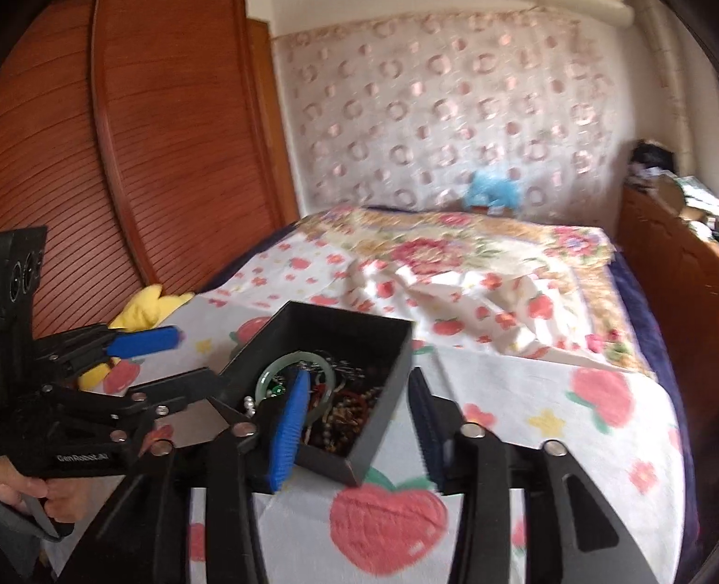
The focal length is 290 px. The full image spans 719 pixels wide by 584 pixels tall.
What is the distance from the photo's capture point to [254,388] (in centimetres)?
23.4

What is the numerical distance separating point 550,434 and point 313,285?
0.790m

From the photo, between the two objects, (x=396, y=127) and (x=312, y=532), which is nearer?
(x=312, y=532)

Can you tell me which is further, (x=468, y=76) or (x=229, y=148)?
(x=468, y=76)

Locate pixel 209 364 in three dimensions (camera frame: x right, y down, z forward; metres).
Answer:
(-0.172, 0.081, 0.291)

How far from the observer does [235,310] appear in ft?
1.227

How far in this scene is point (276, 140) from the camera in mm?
1868

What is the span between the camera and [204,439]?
8.13 inches

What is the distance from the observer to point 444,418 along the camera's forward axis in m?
0.083

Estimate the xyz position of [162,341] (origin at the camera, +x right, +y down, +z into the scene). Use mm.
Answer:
(-141, 34, 168)

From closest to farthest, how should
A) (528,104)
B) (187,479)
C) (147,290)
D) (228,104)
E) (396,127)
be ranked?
1. (187,479)
2. (147,290)
3. (228,104)
4. (528,104)
5. (396,127)

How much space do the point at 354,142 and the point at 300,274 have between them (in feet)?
4.484

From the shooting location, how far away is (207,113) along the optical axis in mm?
809

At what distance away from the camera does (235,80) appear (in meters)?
0.866

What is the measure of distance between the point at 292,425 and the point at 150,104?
40.86 inches

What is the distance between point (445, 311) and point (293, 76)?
2.045 m

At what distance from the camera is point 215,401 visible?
0.588 ft

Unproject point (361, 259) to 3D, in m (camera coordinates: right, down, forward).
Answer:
(0.008, -0.115, 1.015)

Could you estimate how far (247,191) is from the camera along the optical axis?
1.098 m

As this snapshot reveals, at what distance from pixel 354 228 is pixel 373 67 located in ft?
4.073

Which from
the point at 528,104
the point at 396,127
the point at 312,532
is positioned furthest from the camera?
the point at 396,127

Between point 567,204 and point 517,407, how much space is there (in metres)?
1.872

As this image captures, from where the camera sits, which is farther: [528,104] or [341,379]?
[528,104]
